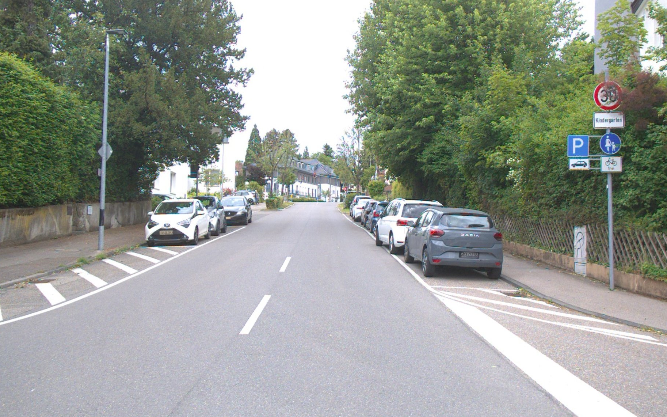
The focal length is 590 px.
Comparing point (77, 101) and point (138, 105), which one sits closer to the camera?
point (77, 101)

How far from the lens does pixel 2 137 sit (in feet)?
48.9

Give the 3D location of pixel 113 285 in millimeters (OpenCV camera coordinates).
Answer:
(-4136, 1384, 11156)

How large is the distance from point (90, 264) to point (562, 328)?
1135 cm

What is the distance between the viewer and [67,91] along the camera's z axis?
742 inches

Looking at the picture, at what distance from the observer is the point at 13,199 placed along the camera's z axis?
16267 millimetres

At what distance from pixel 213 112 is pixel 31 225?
38.4 feet

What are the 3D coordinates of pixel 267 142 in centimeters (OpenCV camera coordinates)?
(-617, -588, 5533)

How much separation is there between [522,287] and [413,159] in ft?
67.7

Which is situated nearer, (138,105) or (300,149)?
(138,105)

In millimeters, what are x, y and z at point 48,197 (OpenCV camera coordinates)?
(-8480, -326, 17623)

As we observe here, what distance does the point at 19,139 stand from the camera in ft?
52.2

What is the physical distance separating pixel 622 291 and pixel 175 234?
518 inches

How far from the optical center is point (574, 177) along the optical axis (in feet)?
47.0

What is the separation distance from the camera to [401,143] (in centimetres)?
3035

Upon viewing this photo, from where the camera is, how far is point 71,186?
19727mm

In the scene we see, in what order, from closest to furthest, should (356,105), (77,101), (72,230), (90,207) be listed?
(77,101)
(72,230)
(90,207)
(356,105)

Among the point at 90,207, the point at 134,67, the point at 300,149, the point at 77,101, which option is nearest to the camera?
the point at 77,101

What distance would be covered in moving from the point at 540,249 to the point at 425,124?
12.1m

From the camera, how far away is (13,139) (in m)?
15.5

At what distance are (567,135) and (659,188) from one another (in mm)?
2677

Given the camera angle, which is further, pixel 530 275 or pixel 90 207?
pixel 90 207

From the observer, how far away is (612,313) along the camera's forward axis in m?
9.27
